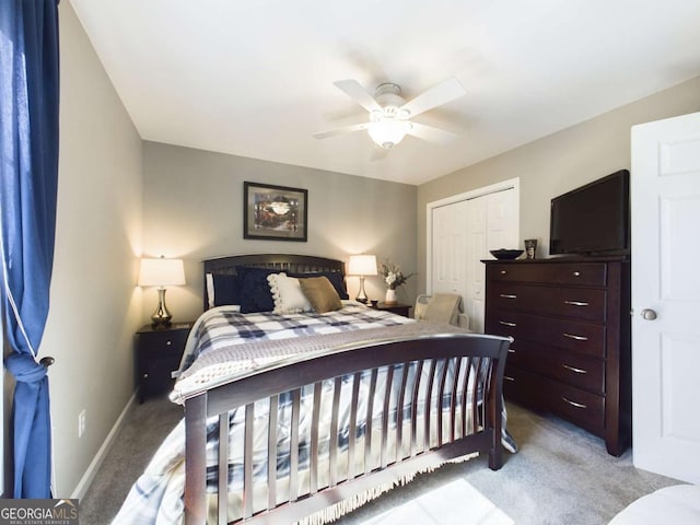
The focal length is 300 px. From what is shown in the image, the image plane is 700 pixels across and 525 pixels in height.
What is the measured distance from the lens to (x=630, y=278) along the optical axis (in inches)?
77.2

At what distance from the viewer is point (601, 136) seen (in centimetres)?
243

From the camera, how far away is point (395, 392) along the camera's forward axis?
146 cm

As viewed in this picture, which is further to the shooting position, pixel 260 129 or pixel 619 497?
pixel 260 129

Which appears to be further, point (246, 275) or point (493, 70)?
point (246, 275)

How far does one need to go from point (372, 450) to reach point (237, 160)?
316cm

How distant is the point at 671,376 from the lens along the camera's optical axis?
1733 millimetres

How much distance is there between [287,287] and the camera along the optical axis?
2.82m

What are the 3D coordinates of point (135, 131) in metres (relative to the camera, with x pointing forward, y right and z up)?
(2.73, -1.95, 1.19)

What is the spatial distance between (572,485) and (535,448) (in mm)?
328

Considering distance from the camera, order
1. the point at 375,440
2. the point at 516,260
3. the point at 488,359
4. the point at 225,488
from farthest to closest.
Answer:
the point at 516,260 → the point at 488,359 → the point at 375,440 → the point at 225,488

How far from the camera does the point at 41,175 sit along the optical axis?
1.05 meters

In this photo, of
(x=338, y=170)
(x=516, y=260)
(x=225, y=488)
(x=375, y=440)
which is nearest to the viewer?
(x=225, y=488)

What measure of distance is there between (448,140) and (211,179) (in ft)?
8.13

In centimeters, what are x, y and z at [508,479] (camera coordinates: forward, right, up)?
(168, 89, -122)

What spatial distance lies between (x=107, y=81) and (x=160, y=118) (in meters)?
0.63

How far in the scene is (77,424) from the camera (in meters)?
1.52

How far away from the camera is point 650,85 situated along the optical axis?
2.04 m

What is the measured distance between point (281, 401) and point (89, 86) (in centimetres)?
197

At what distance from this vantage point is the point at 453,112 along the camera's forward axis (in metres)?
2.42

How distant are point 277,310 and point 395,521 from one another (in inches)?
69.9

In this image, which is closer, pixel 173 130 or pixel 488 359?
pixel 488 359

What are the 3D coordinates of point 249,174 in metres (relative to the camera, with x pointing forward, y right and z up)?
(3.45, -1.15, 1.01)
